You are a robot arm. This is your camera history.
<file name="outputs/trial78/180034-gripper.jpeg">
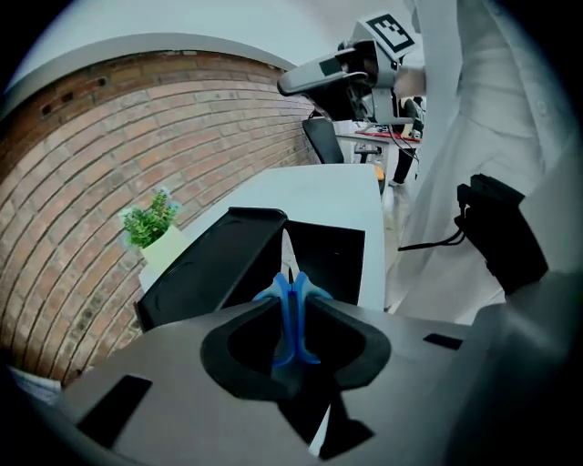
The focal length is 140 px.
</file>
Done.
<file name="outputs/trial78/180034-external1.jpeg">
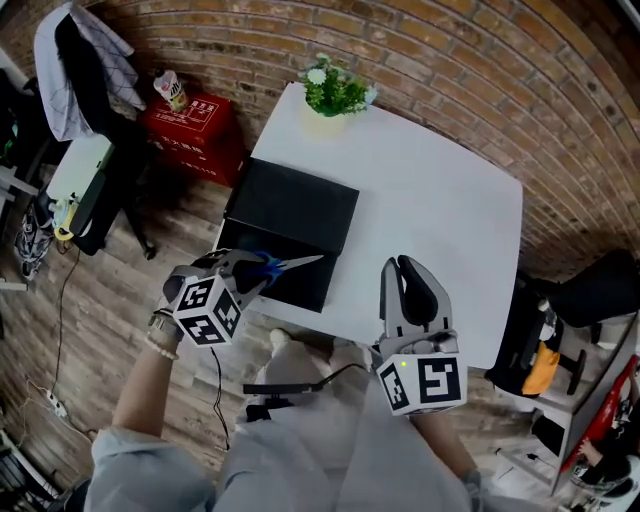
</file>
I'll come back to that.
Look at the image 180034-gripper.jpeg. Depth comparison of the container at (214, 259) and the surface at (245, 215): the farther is the surface at (245, 215).
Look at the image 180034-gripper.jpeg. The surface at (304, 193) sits 438 mm from the camera.
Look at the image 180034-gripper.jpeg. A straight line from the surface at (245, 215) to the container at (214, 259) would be 103 mm long.
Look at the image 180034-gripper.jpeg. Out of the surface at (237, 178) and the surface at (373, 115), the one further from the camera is the surface at (237, 178).
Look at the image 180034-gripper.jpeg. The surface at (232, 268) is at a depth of 155 mm.
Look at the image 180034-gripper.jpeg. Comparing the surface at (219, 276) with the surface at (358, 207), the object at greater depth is the surface at (358, 207).
